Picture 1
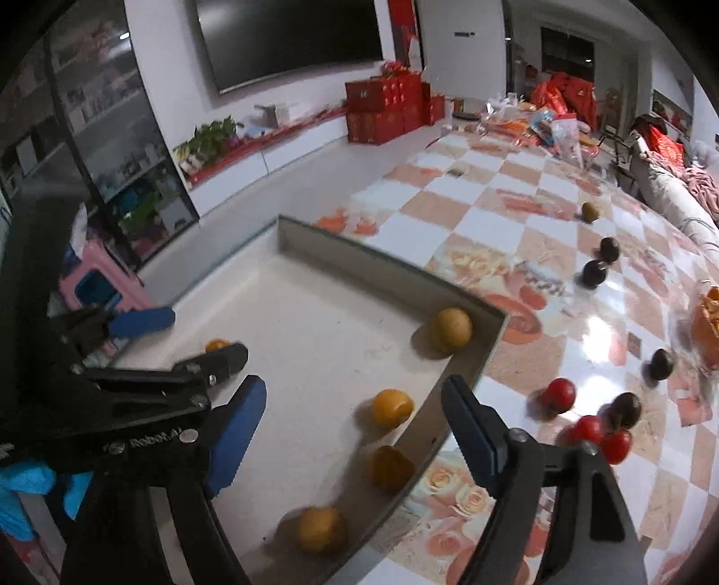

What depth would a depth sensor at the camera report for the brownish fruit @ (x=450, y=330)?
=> 15.7cm
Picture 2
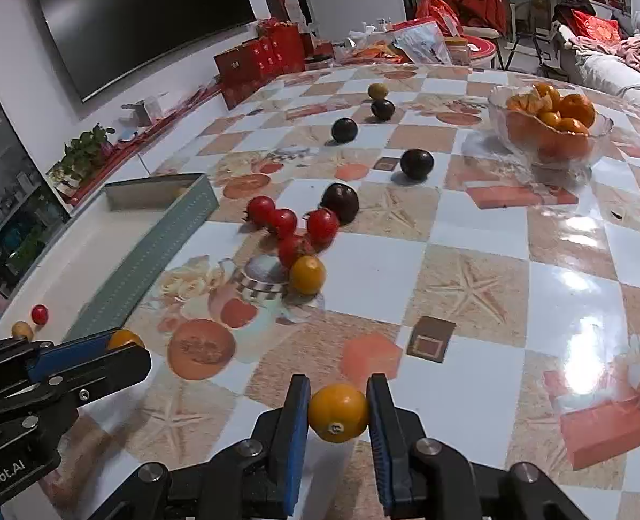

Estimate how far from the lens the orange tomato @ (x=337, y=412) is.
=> 9.8cm
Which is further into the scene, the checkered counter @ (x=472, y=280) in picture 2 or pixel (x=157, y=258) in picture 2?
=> pixel (x=157, y=258) in picture 2
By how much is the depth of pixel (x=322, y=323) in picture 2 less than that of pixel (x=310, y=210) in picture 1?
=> 117.0cm
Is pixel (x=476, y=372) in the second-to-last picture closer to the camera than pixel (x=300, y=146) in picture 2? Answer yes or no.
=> yes
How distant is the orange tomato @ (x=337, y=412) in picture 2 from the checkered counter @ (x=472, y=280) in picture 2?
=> 11.4cm
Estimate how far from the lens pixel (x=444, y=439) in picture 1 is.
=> 10.7cm
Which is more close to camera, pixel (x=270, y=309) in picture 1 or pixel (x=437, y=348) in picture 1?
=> pixel (x=437, y=348) in picture 1
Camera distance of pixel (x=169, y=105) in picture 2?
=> 198.3cm
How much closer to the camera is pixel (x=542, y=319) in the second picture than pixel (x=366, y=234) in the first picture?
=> 12.0cm
